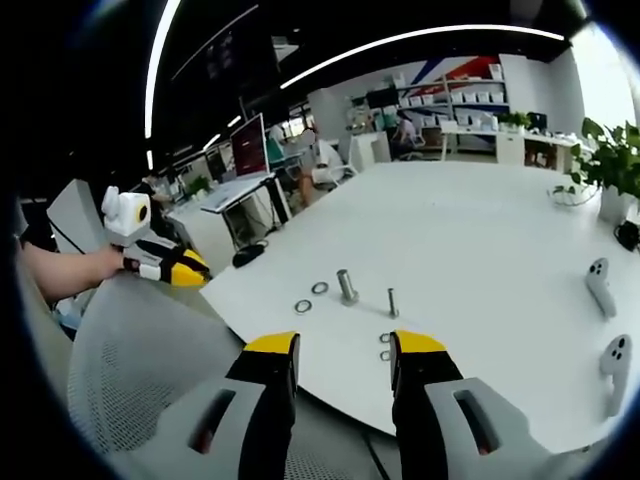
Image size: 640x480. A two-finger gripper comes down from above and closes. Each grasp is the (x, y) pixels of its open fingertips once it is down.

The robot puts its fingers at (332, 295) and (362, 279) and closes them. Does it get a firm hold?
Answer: Yes

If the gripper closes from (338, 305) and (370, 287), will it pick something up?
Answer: No

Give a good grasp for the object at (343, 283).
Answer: [[328, 289], [366, 284]]

